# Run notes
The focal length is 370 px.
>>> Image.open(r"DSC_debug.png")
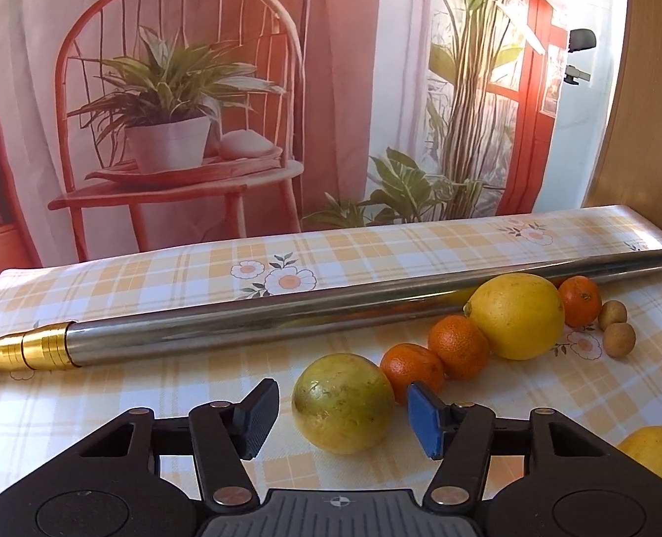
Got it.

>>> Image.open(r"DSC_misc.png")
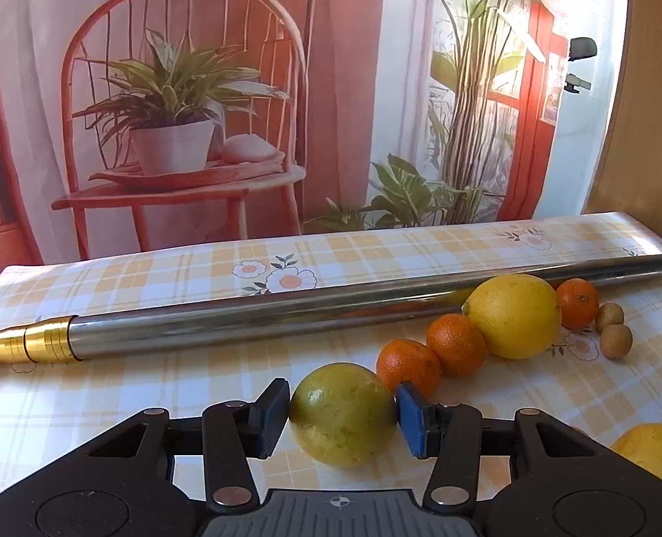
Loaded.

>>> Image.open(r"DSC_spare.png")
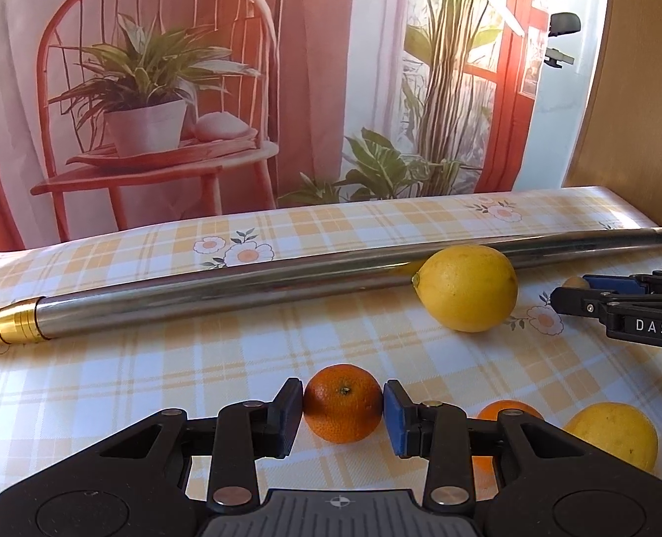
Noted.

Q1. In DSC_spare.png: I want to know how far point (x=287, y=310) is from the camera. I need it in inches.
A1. approximately 9.2 in

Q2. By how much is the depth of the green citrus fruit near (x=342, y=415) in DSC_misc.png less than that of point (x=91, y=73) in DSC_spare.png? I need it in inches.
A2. 12.2 in

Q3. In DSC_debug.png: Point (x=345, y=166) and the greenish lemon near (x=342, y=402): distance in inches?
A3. approximately 21.0 in

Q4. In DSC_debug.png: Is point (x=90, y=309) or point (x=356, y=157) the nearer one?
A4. point (x=90, y=309)

